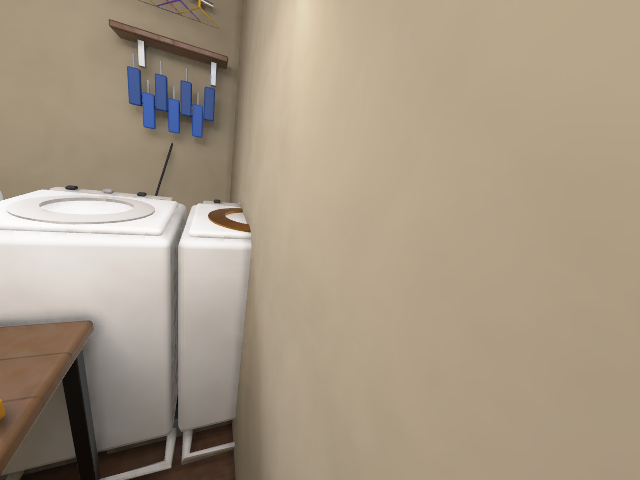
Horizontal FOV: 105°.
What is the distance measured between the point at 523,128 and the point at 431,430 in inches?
7.82

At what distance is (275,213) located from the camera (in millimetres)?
621

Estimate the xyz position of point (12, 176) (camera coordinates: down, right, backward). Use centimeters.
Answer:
(-42.6, -206.3, -166.4)

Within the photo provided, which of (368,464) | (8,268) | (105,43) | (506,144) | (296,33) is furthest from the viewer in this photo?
(105,43)

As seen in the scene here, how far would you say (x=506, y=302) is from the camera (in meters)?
0.13

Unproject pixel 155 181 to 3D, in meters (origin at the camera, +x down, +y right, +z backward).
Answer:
(-0.465, -1.307, -1.970)

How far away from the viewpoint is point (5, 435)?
19.45 inches

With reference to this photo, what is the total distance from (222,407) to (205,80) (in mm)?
2150

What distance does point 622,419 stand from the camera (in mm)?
95

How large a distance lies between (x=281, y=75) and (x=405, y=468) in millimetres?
744

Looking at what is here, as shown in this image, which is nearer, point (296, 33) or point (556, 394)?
point (556, 394)

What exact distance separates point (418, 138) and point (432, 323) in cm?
14.1

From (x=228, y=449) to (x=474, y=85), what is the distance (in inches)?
63.13

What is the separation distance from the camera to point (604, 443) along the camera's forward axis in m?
0.10

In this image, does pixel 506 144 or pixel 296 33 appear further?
pixel 296 33

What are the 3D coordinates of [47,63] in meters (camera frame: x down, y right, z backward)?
(-1.102, -1.702, -1.549)

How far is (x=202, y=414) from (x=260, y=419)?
66.7cm

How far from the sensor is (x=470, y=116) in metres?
0.16

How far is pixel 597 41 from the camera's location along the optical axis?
105 millimetres

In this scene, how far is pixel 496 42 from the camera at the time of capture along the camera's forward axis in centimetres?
14.3

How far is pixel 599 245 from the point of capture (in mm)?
102

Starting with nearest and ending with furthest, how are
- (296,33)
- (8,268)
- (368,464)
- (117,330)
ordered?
(368,464) < (296,33) < (8,268) < (117,330)

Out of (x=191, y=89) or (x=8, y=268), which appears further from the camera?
(x=191, y=89)
